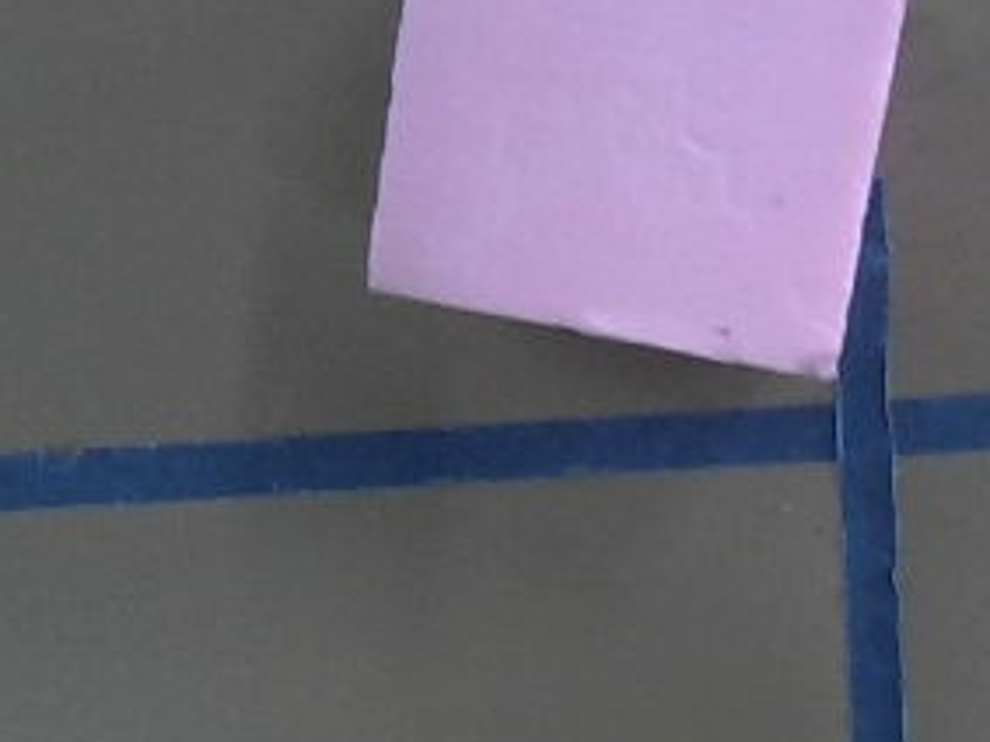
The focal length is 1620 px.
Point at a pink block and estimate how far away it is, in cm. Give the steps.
Pixel: (645, 47)
Edges: (400, 48), (877, 139)
Size in the image = sqrt((877 - 400)^2 + (139 - 48)^2) = 486 px
Physical size: about 6.1 cm
Distance from the camera = focal length * physical size / size in the image = 1620 * 6.1 / 486 = 20.3 cm
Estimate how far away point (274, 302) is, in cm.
26.4
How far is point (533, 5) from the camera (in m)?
0.201
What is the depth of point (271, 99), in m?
0.258
